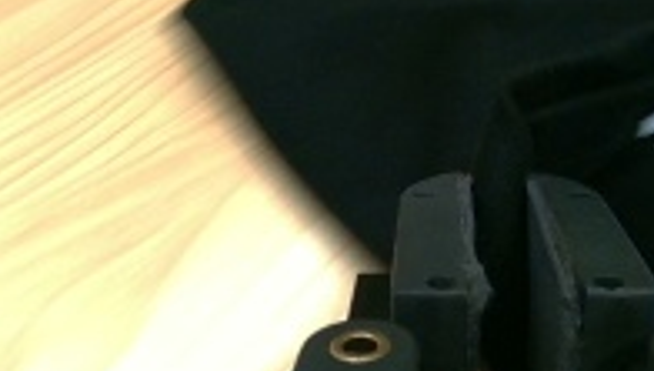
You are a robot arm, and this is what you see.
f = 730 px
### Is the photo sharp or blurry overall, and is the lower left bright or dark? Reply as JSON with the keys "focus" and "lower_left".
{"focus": "blurry", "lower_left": "bright"}

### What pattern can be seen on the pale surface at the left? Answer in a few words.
Wood grain lines

### Need depth of pixel (x=198, y=232) from the camera.
183 mm

### Taking 330 mm as the threshold, is the point at (x=432, y=35) beyond it from the camera? Reply YES or NO.
NO

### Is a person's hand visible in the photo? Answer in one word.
No

### Could you check if pixel (x=478, y=121) is closer to the camera than 230 mm? Reply YES or NO.
YES

